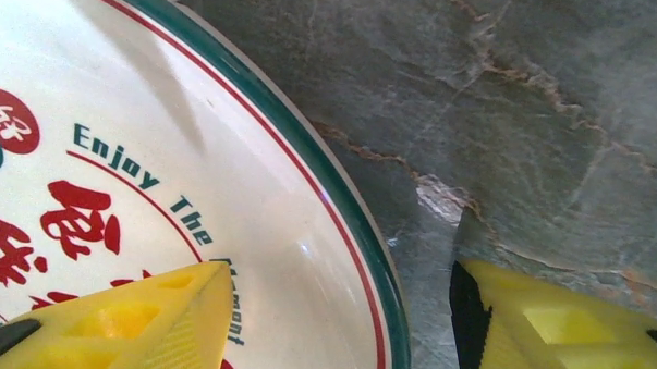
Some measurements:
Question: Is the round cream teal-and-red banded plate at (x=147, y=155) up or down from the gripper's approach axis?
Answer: Up

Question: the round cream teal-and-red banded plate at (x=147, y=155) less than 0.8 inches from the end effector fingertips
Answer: No

